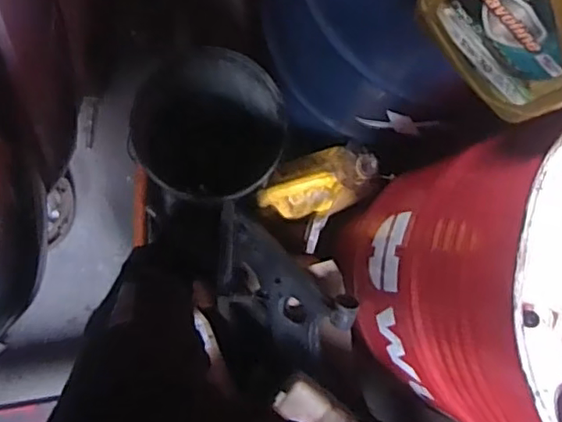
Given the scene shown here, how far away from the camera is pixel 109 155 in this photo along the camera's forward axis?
1.476 m

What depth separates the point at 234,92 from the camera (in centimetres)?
128.3

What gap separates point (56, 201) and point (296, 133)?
582 millimetres

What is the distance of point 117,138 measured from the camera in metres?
1.490

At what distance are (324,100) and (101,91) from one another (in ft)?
1.933

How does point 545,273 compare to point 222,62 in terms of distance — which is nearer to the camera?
point 545,273

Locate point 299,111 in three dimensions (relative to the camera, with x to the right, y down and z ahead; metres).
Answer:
(0.041, -0.224, 1.354)

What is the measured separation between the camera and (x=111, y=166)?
1.477 meters

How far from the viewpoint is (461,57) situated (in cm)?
64.3

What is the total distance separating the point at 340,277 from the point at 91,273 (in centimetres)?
61.7

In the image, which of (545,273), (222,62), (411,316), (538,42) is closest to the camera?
(538,42)

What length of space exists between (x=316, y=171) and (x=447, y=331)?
46.0cm

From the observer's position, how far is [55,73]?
0.793 meters

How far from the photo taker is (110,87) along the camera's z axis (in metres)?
1.507

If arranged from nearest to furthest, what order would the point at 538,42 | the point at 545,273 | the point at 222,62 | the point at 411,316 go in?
the point at 538,42 < the point at 545,273 < the point at 411,316 < the point at 222,62

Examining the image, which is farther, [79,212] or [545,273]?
[79,212]

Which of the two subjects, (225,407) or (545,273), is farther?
(225,407)

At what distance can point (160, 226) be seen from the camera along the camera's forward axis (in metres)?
1.409

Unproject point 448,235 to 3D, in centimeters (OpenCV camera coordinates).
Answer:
(25.1, 3.7, 91.4)

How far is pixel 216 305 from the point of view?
1.274 meters

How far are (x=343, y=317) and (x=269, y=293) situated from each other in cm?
17.5

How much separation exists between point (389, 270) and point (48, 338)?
0.846m

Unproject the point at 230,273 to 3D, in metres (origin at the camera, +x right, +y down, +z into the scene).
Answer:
(-0.108, 0.133, 1.276)
